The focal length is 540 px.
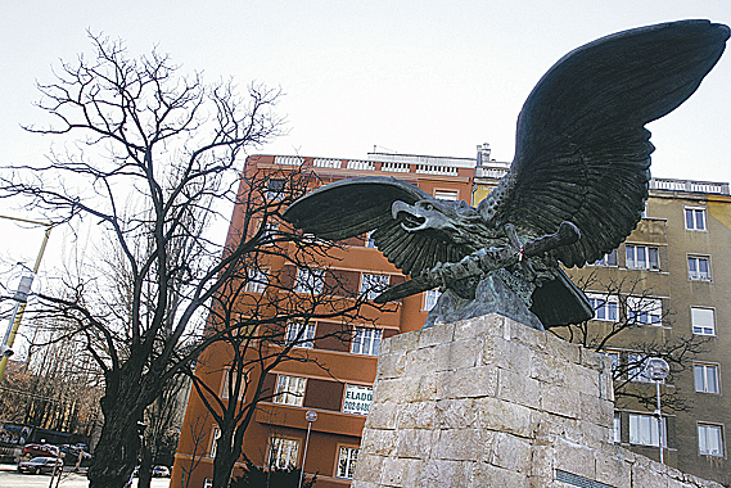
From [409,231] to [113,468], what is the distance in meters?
7.81

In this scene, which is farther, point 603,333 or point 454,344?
point 603,333

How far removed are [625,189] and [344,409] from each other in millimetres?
21324

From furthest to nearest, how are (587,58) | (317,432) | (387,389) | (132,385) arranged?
(317,432), (132,385), (387,389), (587,58)

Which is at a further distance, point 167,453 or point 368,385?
point 167,453

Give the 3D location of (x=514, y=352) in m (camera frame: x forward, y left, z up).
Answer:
(5.45, -1.51, -1.10)

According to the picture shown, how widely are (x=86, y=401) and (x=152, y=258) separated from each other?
130 feet

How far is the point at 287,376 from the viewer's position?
26.4 m

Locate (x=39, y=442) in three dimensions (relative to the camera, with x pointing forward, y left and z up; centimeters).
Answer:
(4518, 2801, -1704)

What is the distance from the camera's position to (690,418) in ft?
79.2

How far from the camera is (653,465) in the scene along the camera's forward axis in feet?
19.3

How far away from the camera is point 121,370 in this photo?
1098 cm

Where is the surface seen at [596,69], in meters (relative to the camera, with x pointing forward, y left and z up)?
(5.50, -2.35, 1.77)

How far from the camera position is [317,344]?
26.6 metres

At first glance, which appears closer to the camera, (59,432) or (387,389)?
(387,389)

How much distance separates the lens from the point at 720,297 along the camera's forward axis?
1049 inches

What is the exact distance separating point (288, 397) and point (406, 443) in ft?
70.3

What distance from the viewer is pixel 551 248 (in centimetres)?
583

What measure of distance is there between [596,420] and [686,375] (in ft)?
75.6

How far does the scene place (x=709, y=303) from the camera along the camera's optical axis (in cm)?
2653

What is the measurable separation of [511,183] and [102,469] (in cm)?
913

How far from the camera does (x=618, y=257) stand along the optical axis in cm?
2780

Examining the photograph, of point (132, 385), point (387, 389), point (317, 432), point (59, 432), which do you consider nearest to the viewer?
point (387, 389)
